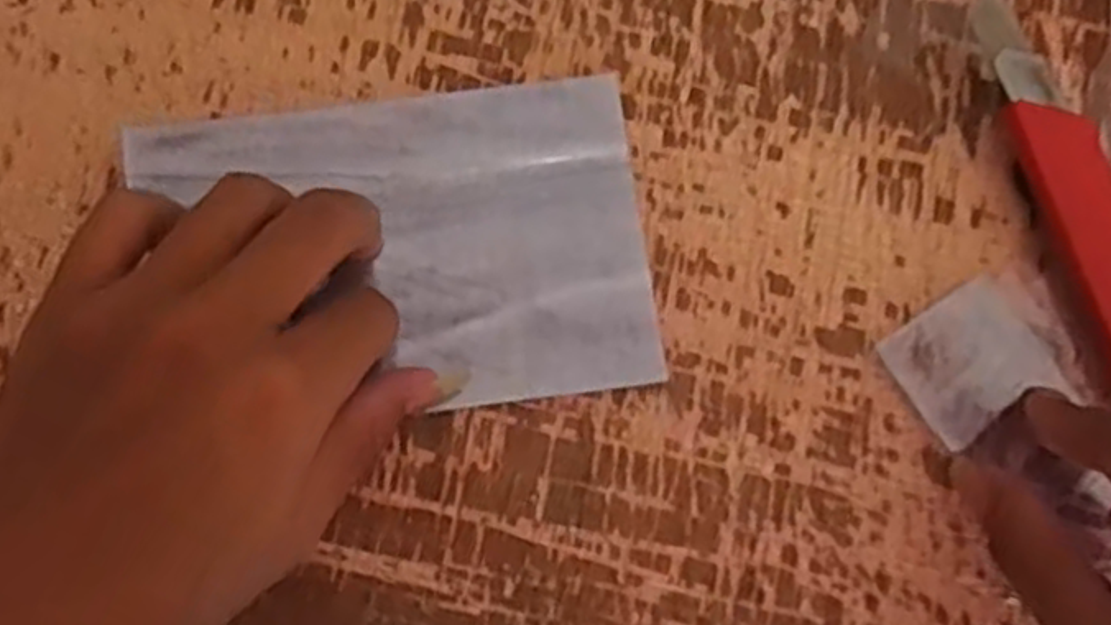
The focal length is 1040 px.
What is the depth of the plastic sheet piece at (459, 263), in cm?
34.6
